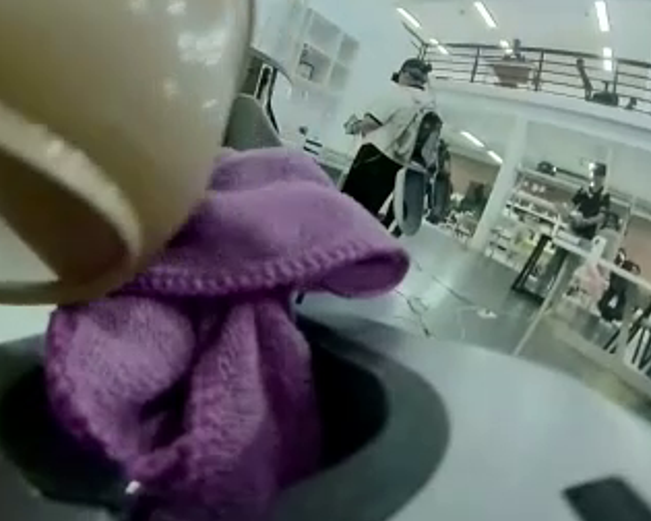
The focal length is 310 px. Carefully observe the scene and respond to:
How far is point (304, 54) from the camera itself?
2269 millimetres

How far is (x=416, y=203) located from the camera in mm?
2015

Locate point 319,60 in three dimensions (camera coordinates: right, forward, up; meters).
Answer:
(0.036, 2.386, 1.707)

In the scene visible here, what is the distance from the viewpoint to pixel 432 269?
3.082m

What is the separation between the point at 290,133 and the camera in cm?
250.9

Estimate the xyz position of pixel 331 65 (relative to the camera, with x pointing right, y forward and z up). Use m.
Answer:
(0.147, 2.467, 1.705)

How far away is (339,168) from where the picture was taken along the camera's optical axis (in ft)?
8.616

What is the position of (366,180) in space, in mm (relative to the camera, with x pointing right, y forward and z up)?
(272, 1976, 484)

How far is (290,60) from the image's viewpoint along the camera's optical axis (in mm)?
2003

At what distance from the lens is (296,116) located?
97.79 inches

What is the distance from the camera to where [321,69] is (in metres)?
2.436

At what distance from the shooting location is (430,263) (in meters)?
3.242
